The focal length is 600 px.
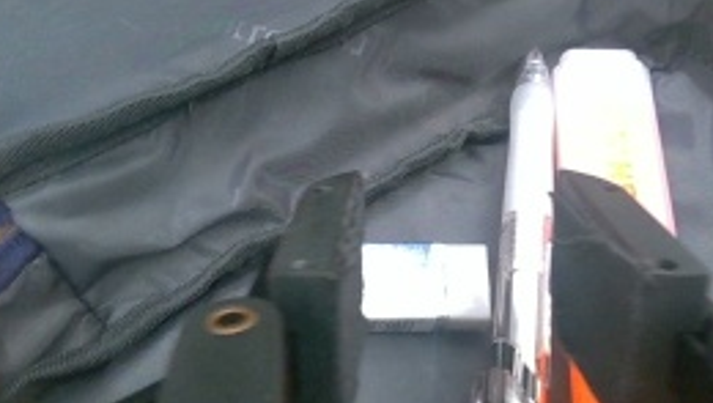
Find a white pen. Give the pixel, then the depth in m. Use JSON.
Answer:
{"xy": [530, 198], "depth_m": 0.133}

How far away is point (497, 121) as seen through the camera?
15.7 centimetres

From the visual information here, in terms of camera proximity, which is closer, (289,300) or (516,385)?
(289,300)

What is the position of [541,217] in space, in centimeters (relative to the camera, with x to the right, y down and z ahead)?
(4.0, 0.4, 12.6)

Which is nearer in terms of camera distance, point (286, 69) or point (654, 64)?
point (286, 69)

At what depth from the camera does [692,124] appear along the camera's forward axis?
15.7cm

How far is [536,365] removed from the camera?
0.387ft

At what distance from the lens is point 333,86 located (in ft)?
0.488

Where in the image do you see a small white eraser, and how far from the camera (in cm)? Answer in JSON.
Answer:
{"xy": [423, 281], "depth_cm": 12.9}

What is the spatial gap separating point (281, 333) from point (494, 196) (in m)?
0.092

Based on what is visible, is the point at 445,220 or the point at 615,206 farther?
the point at 445,220

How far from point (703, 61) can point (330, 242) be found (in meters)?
0.145

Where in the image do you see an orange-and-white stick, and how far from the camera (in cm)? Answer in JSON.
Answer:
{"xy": [610, 116], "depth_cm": 14.0}

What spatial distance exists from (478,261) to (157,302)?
7.1 cm

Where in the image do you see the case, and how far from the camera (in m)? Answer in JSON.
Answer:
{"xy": [239, 9], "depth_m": 0.150}

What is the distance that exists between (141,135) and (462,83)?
0.083 m

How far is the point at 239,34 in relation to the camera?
0.466 ft

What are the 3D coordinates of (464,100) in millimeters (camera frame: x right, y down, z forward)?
(30, -28, 162)

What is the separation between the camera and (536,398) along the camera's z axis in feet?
0.377

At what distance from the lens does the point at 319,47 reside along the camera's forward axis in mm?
144

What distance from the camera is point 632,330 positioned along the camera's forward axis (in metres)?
0.070
